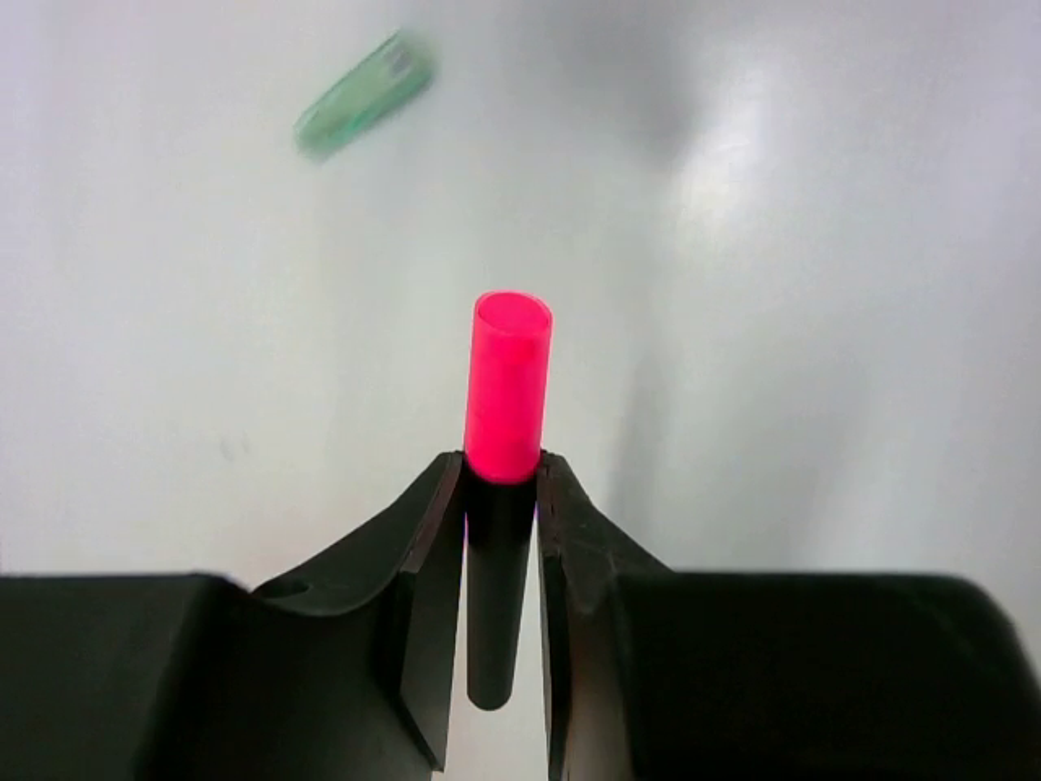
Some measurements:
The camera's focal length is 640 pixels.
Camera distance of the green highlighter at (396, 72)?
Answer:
32.6cm
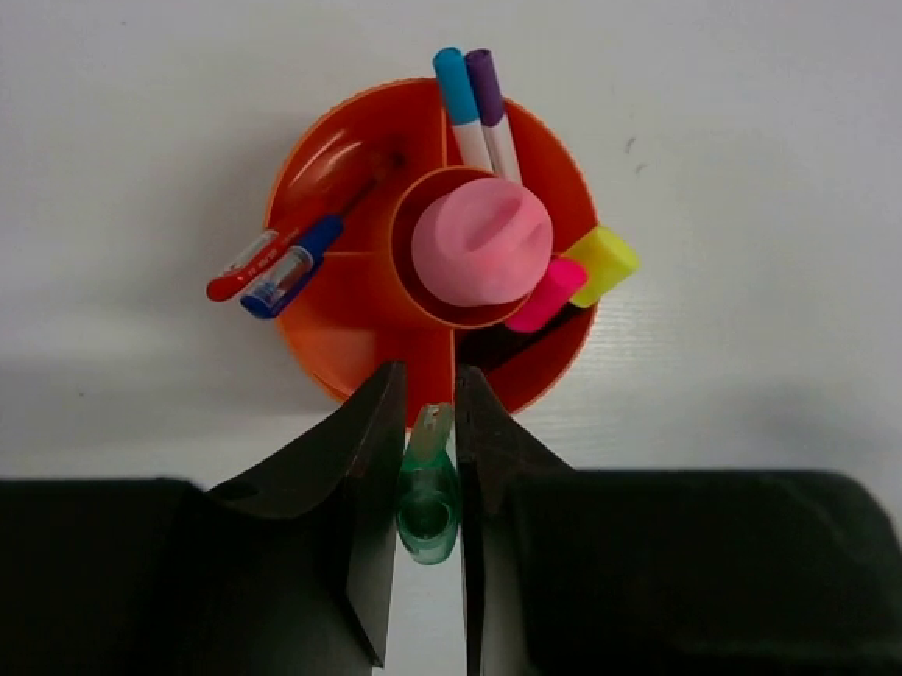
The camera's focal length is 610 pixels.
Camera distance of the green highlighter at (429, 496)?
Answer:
11.2cm
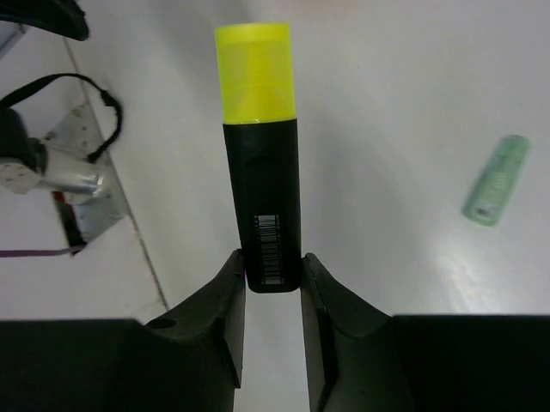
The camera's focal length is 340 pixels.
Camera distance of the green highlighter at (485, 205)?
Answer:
30.7cm
